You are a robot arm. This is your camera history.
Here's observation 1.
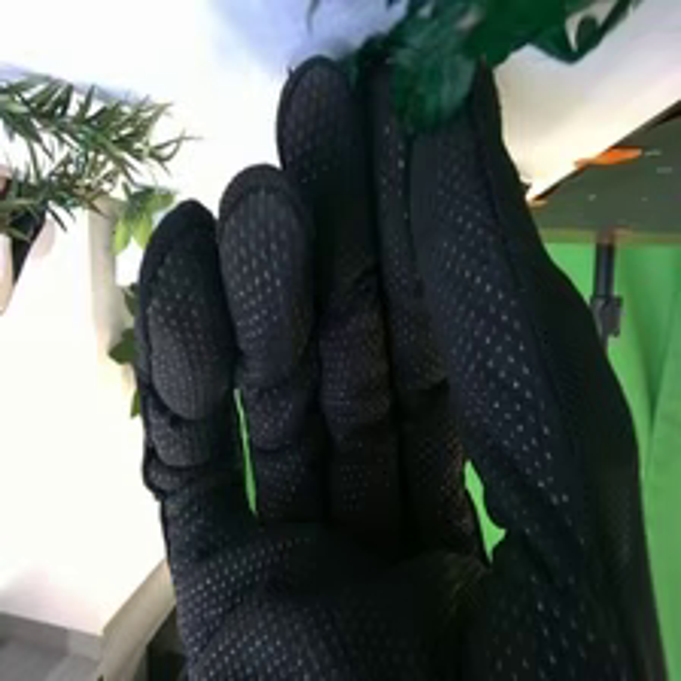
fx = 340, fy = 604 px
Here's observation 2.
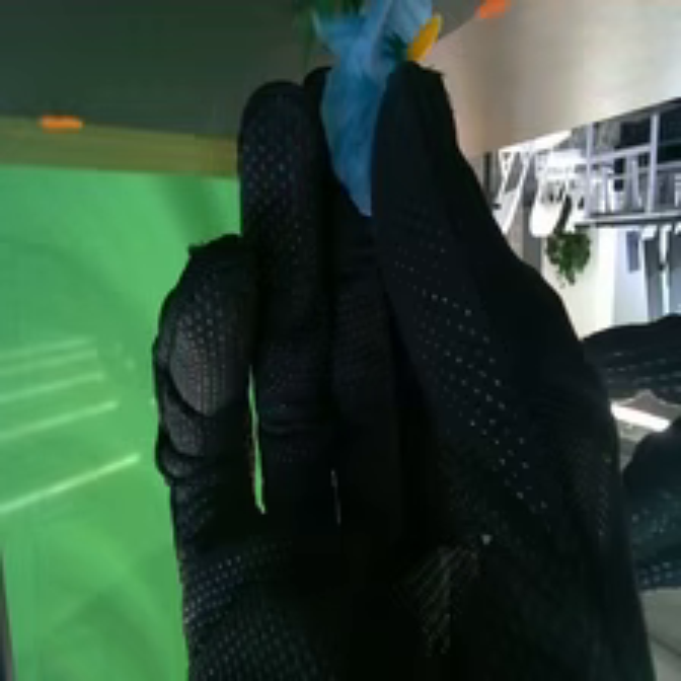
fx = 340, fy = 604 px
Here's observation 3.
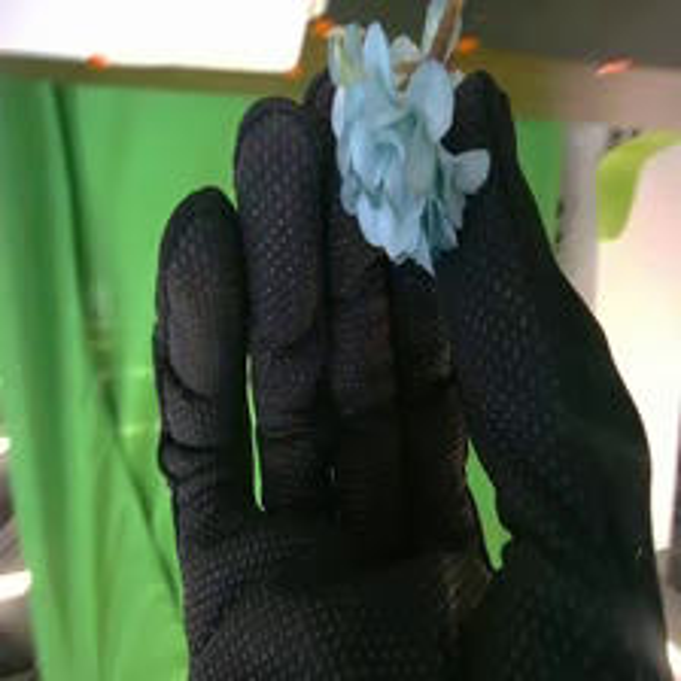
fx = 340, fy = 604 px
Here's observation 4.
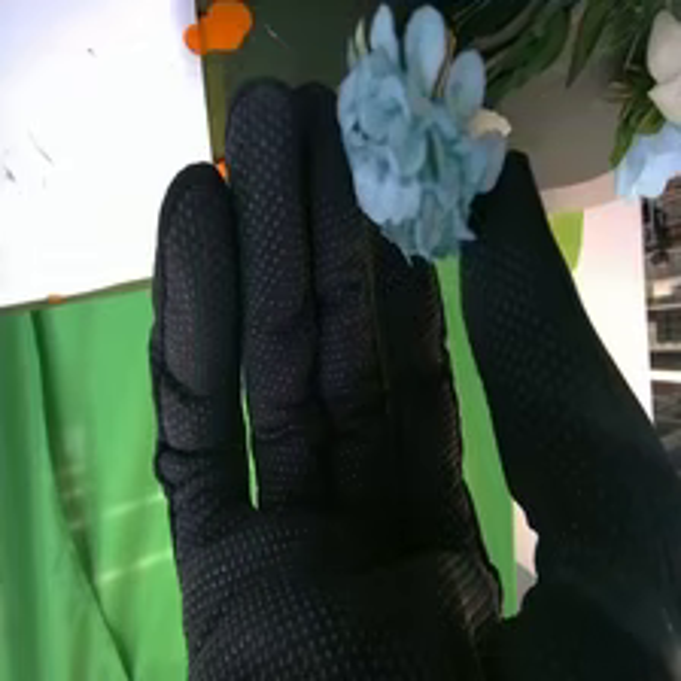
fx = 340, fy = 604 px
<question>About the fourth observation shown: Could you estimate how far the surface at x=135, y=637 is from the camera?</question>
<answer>Looks like 1.16 meters.</answer>
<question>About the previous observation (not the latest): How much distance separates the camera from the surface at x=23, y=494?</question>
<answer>It's 1.08 meters away.</answer>
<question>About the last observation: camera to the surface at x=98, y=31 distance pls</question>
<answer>It's roughly 0.10 meters from the lens.</answer>
